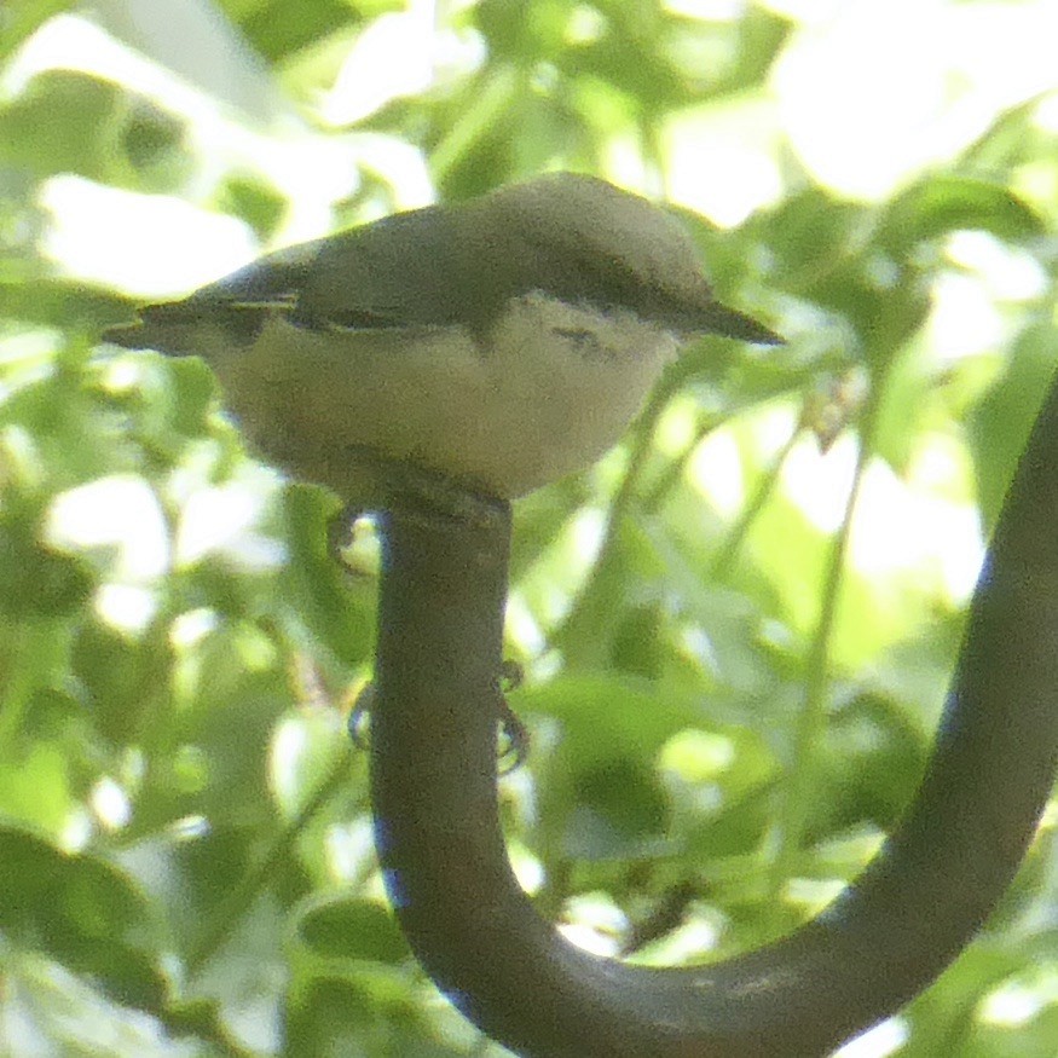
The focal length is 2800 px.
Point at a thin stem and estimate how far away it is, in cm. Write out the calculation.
Position in the image: (819, 670)
Opposite edges: (775, 906), (877, 376)
Size in the image = √((877 − 775)² + (906 − 376)²) = 540 px
Physical size ≈ 8.7 cm
Distance = focal length × physical size / size in the image = 2800 × 8.7 / 540 = 45.1 cm
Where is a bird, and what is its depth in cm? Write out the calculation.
Position in the image: (451, 336)
Opposite edges: (108, 341), (765, 327)
Size in the image = √((765 − 108)² + (341 − 327)²) = 657 px
Physical size ≈ 10.0 cm
Distance = focal length × physical size / size in the image = 2800 × 10.0 / 657 = 42.6 cm
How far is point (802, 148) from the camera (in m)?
0.48
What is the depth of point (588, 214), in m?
0.43
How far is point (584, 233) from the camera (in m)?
0.43
